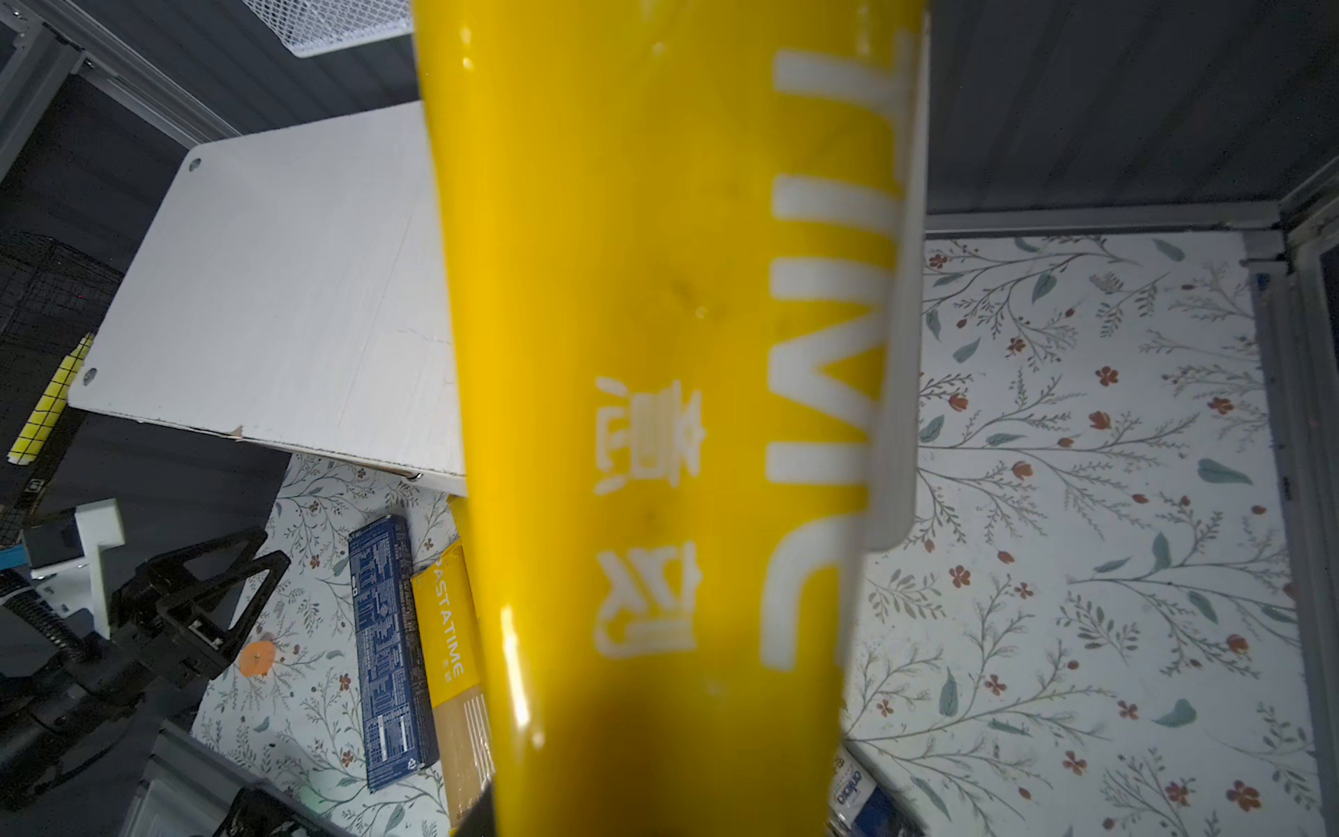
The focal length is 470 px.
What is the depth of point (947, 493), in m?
0.43
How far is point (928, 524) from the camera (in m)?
0.43
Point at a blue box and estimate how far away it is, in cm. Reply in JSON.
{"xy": [397, 730], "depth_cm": 51.0}
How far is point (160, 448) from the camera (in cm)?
63.7
